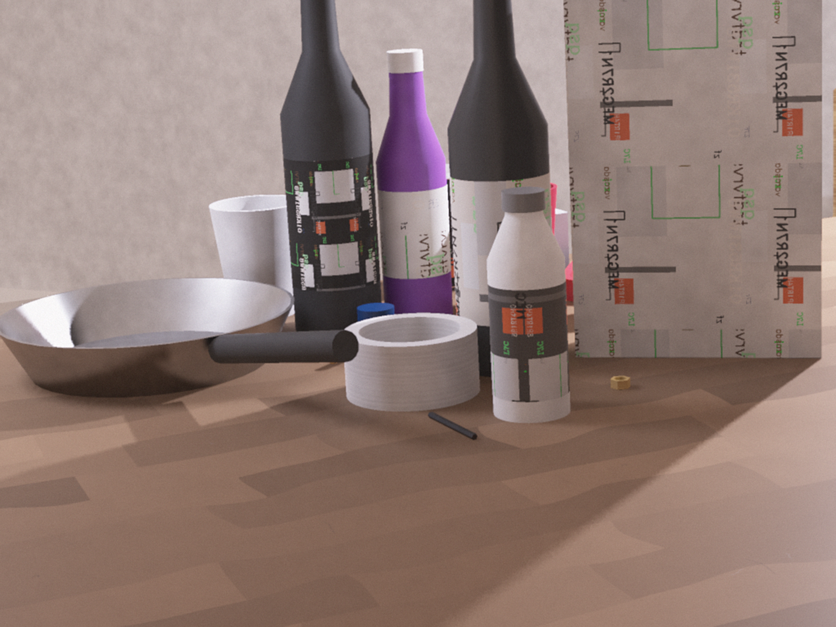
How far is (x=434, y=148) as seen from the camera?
4.802ft

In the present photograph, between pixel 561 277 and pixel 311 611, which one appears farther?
pixel 561 277

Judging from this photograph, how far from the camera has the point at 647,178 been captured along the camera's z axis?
130.3 cm

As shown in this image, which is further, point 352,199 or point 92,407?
point 352,199

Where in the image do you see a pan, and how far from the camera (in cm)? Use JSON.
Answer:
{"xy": [161, 323], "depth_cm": 149.3}

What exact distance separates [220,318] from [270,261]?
70 mm

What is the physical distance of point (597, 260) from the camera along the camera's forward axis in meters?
1.327

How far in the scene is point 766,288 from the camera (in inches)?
51.36

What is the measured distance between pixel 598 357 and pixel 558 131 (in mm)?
3608

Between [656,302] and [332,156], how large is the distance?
29.7 centimetres

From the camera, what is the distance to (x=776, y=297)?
1.305 meters

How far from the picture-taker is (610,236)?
1.320m

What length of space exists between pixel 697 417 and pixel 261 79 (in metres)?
4.297

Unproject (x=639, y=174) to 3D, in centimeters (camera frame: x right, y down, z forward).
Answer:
(16.8, -10.5, 130.4)

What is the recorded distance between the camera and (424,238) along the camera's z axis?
1468 millimetres

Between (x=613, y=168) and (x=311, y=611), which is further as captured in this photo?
(x=613, y=168)

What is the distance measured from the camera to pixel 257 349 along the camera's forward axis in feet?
4.060

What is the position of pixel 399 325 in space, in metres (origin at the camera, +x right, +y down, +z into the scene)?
(-0.014, 0.009, 1.307)
